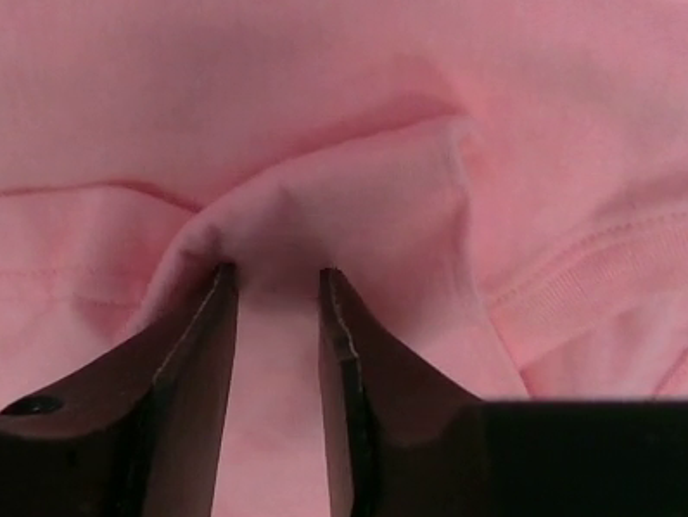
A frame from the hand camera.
Input: Is the pink cloth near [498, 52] left or right of the robot hand?
a. right
b. left
Output: a. right
Input: How far is it, along the gripper's heading, from the fingertips to the pink cloth?
a. 1.7 in
b. 2.9 in
c. 1.0 in
Output: c. 1.0 in
